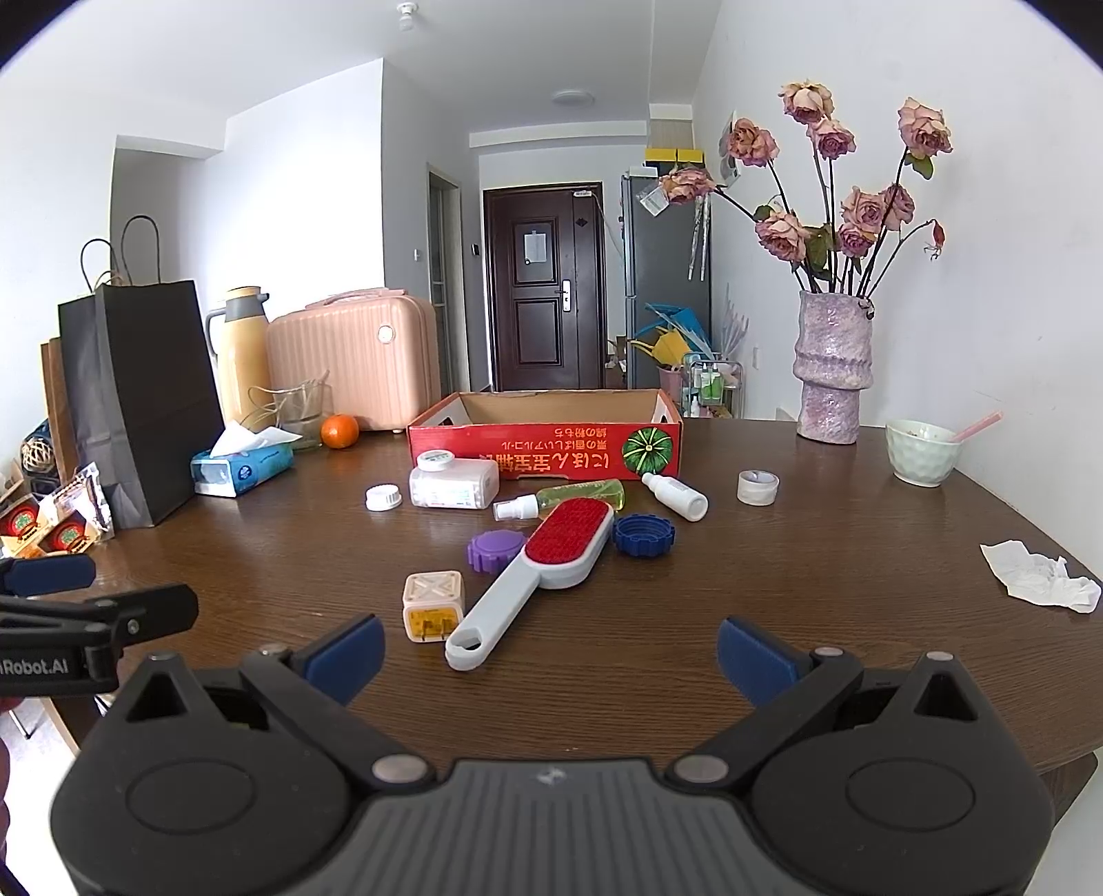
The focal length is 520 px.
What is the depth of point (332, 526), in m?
0.517
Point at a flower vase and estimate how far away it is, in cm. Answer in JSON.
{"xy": [833, 365], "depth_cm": 68.8}
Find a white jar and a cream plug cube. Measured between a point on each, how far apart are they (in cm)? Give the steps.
White jar: at (442, 480), depth: about 52.9 cm
Cream plug cube: at (431, 595), depth: about 33.0 cm
Offset in the image plane: about 9.0 cm
Depth offset = 52.9 - 33.0 = 19.9 cm
Distance = sqrt(offset in the image plane^2 + depth offset^2) = sqrt(9.0^2 + 19.9^2) = 21.8 cm
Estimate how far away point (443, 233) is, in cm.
400.4
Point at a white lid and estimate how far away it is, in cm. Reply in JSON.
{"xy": [380, 495], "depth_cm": 55.0}
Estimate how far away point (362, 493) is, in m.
0.597
